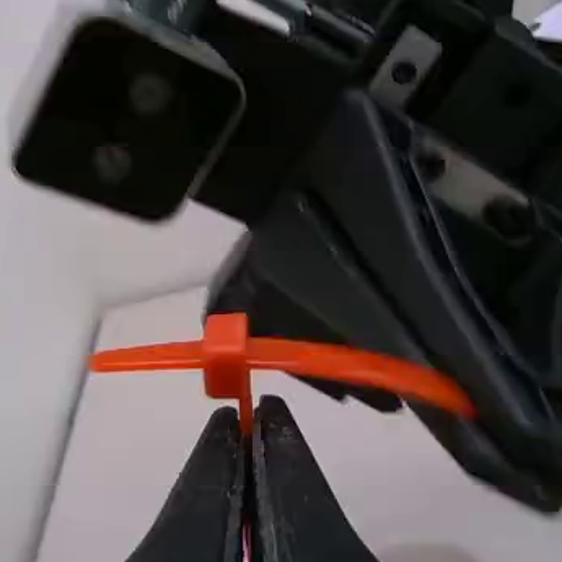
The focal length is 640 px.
Using the camera on my hand, how far up or down is the strap located at (364, 372) from where I point?

up 1.2 cm

State the lateral offset of the strap located at (364, 372) with respect to the gripper tips.

right 1.6 cm

